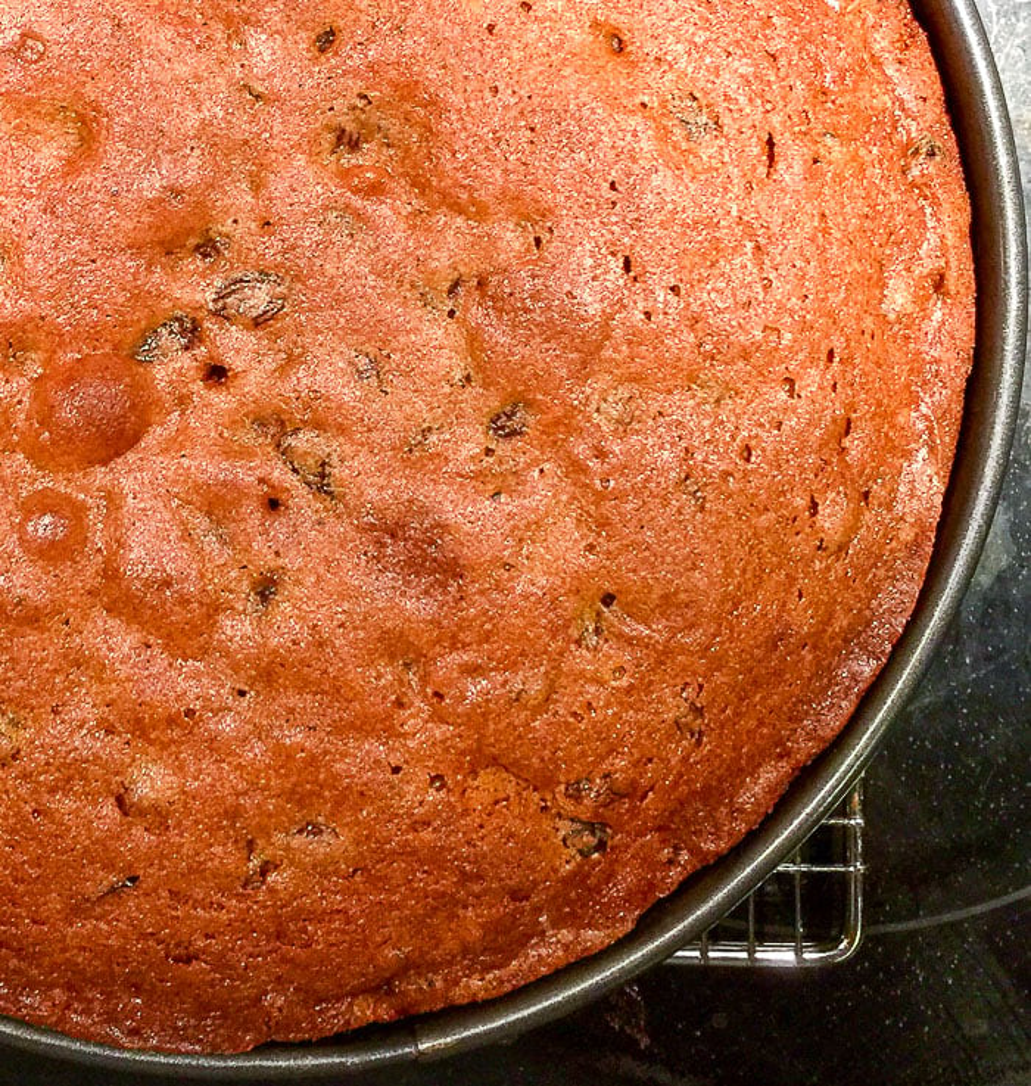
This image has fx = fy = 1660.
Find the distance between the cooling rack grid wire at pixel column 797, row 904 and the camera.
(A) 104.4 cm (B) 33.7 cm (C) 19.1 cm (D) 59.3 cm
B
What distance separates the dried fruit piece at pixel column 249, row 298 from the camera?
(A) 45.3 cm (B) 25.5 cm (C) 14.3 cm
B
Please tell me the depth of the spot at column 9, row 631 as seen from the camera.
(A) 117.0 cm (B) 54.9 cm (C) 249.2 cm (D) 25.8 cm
D
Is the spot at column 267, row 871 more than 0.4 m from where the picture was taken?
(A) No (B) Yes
A
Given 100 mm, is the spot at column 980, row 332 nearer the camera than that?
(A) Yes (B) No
B
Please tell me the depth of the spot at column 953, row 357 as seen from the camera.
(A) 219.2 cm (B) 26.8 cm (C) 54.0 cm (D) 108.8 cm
B
